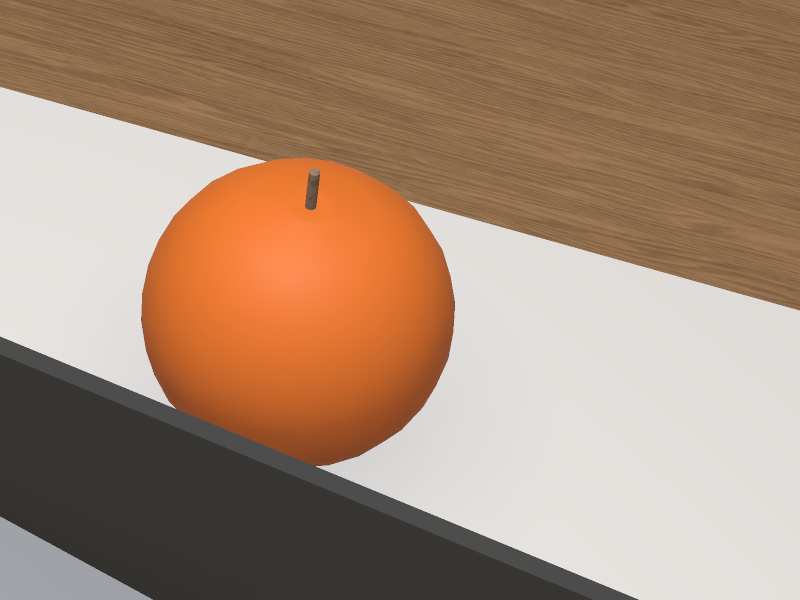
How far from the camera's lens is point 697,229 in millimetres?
1587

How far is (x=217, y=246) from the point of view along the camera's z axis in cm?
47.7

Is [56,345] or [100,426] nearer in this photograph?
[100,426]

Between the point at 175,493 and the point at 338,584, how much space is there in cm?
3.7

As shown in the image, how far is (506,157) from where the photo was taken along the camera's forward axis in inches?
63.77

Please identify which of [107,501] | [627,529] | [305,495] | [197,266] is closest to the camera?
[305,495]

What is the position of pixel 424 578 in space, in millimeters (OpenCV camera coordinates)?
(5, 53, 418)

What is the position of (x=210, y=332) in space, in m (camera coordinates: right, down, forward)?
(-0.041, 0.007, 0.474)

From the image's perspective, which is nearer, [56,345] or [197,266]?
[197,266]

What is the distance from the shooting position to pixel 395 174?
5.223ft

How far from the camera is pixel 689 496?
1.714 ft

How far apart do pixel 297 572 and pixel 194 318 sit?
70 millimetres

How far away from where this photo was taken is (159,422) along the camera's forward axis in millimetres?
421

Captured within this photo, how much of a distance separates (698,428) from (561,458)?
0.123 ft

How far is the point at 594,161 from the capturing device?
1628 millimetres

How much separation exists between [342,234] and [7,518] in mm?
94

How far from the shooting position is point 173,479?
43.1 cm

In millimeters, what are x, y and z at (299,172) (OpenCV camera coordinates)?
(-23, -29, 491)

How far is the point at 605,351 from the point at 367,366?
99mm

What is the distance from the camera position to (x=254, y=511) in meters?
0.43

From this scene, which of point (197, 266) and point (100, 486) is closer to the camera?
point (100, 486)

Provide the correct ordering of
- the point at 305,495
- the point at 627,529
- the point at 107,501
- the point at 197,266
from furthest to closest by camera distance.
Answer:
1. the point at 627,529
2. the point at 197,266
3. the point at 107,501
4. the point at 305,495

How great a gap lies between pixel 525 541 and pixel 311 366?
7.3 centimetres
